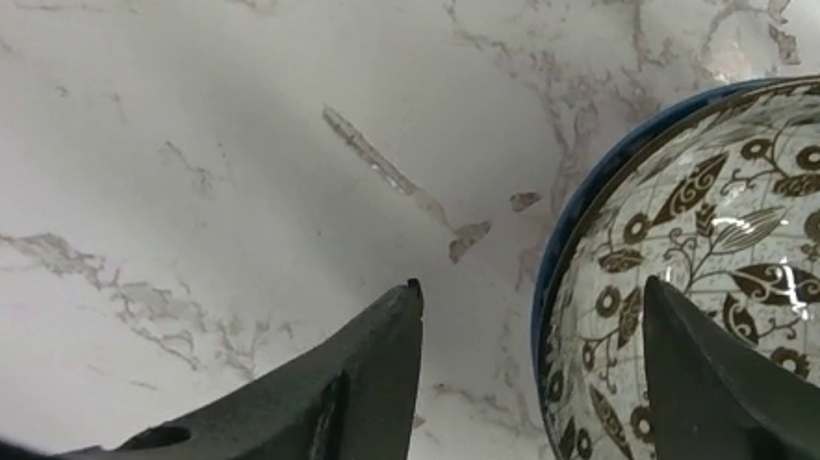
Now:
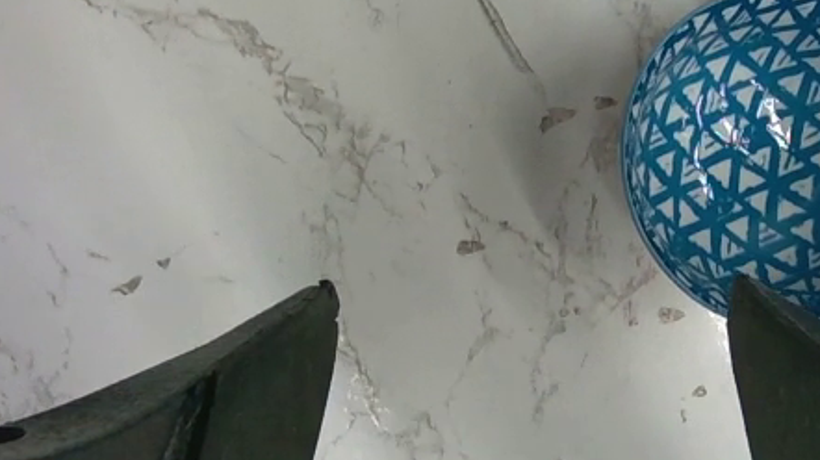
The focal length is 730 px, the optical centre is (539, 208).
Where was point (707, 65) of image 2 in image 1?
hidden
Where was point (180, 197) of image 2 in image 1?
out of view
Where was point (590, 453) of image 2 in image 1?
out of view
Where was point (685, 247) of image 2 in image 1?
hidden
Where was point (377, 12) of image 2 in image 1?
[201, 171]
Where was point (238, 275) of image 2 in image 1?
out of view
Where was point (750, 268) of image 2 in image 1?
hidden
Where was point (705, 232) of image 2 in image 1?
hidden
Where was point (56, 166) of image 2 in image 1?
out of view
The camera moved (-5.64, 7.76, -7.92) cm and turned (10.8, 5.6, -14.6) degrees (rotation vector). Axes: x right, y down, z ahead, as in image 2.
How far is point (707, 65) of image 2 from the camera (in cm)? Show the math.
In image 1: hidden, so can't triangulate
Estimated depth ≈ 27.8 cm
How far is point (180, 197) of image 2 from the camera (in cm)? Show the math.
In image 1: out of view, so can't triangulate
Estimated depth ≈ 27.1 cm
